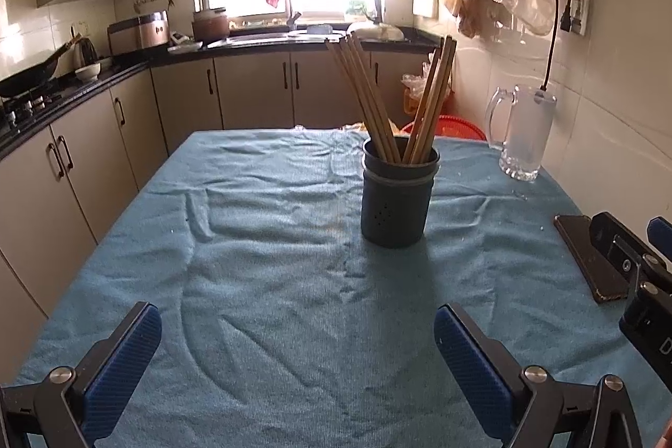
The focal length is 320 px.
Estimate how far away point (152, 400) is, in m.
0.207
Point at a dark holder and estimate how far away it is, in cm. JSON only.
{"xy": [395, 191], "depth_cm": 30.7}
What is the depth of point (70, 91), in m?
1.049
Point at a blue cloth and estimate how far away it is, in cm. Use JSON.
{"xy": [296, 403], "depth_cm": 21.3}
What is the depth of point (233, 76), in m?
1.441
